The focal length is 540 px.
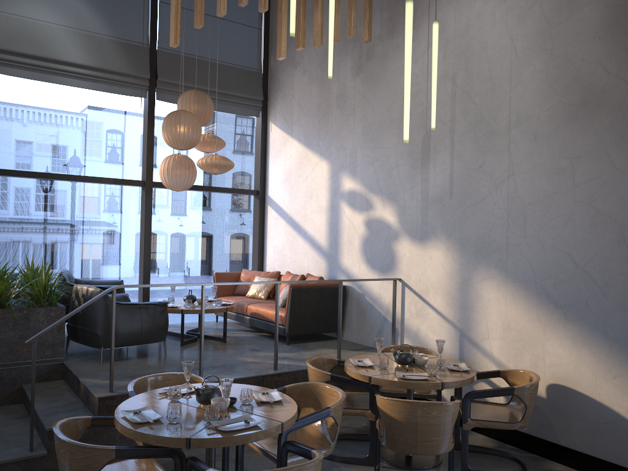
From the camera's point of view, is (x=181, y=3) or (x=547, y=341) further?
(x=181, y=3)

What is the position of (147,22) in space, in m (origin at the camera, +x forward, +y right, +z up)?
(7.64, -2.34, 2.99)

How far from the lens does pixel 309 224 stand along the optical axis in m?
7.65

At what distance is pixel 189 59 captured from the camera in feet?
26.2

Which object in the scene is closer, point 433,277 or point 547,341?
point 547,341

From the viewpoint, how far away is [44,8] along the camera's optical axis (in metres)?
6.90

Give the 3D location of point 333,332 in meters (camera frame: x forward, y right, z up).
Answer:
(7.13, 0.25, -1.27)

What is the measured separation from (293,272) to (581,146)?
4.50 m

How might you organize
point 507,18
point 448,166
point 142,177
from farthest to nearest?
point 142,177 → point 448,166 → point 507,18

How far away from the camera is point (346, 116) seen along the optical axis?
7012 mm

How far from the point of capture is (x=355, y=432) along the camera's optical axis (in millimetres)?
5127

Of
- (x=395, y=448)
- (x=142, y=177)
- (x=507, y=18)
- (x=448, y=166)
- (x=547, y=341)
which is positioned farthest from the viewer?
(x=142, y=177)

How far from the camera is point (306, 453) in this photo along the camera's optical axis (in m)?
2.84

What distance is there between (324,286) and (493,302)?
2.19 meters

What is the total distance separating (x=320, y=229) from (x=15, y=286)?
3.70 metres

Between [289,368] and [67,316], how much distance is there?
2.11 m

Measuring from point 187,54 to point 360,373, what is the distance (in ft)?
18.7

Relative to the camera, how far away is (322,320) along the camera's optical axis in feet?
21.9

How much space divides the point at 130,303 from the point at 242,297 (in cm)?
262

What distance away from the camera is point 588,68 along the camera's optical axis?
4403 mm

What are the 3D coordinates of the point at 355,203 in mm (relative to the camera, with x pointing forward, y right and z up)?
(6820, 519, 404)

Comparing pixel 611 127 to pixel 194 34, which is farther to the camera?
pixel 194 34

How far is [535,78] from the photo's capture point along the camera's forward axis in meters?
4.79
